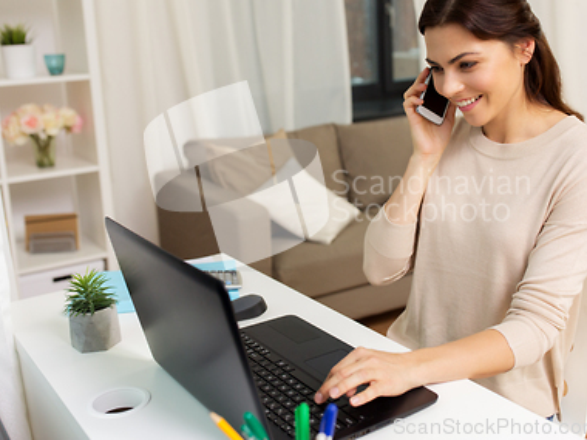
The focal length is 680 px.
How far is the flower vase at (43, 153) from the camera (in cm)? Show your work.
Endpoints: (48, 136), (47, 167)
True size: about 11.0 cm
Size in pixels = sqrt((48 - 47)^2 + (167 - 136)^2) = 31 px
Depth = focal length * true size / size in pixels = 680 * 11.0 / 31 = 241.3 cm
